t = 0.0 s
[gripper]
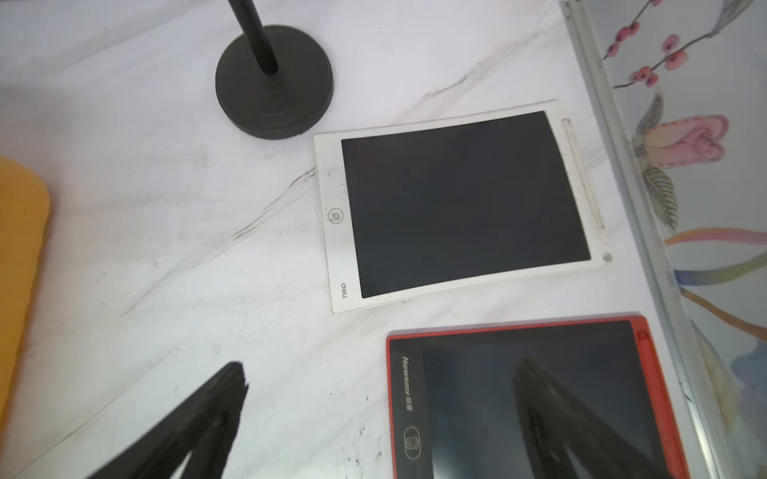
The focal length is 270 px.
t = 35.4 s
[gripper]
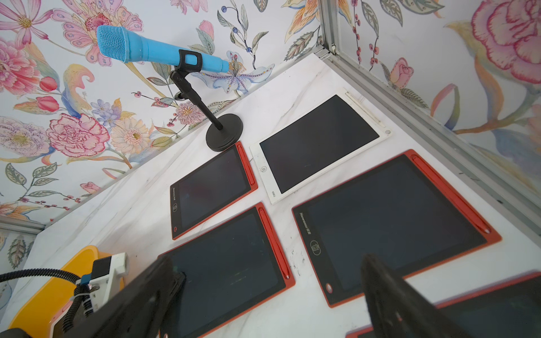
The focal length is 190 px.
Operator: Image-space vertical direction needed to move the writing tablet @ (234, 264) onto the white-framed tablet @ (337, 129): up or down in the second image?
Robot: up
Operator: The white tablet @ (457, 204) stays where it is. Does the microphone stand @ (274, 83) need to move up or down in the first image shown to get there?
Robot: down
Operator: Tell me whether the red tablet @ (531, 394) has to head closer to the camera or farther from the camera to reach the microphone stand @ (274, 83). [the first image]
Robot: farther
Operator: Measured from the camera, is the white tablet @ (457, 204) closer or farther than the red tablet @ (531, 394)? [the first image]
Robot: farther
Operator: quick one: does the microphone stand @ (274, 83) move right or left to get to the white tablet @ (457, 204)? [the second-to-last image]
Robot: right
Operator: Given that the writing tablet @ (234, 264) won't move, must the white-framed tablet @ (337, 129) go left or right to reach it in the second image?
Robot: left
